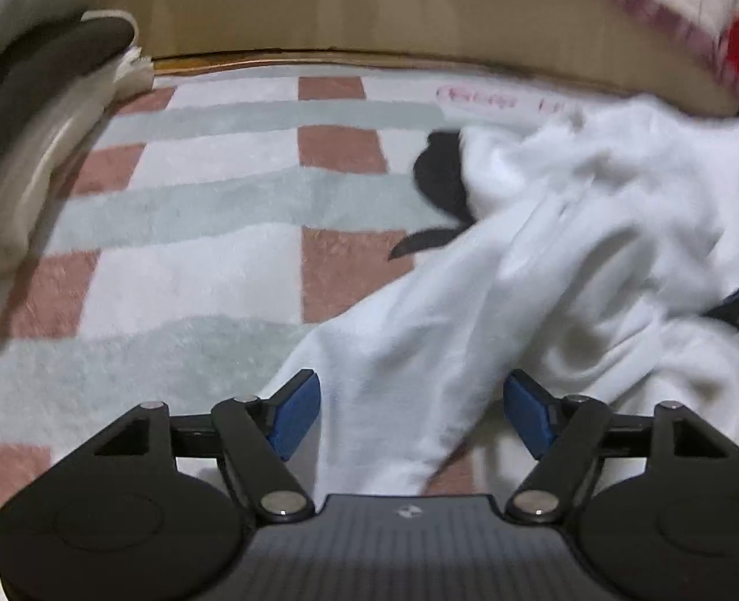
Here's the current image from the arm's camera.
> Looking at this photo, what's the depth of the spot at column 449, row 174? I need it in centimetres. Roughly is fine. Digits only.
32
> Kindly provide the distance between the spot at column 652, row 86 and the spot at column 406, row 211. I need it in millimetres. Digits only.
620
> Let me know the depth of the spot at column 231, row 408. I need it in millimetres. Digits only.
98
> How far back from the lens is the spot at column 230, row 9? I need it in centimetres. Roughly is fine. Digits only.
44
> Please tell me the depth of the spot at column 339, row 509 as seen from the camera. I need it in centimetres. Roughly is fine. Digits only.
6
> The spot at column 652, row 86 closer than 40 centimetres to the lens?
no
